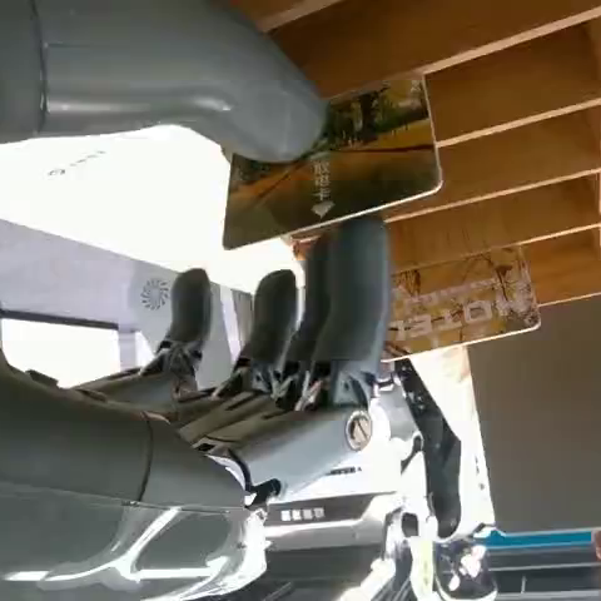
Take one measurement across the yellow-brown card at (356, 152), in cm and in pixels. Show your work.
True span ≈ 5.5 cm
Edge pixels: (228, 189), (433, 131)
Apparent span = √((433 − 228)² + (189 − 131)²) = 213 px
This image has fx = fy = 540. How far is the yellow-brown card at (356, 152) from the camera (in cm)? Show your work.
Depth = focal length × true span / apparent span = 540 × 5.5 / 213 = 13.9 cm
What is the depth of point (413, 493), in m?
1.86
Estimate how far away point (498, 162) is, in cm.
17.5
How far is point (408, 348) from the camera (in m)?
0.20
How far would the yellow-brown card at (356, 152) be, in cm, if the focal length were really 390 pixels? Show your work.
Depth = focal length × true span / apparent span = 390 × 5.5 / 213 = 10.1 cm
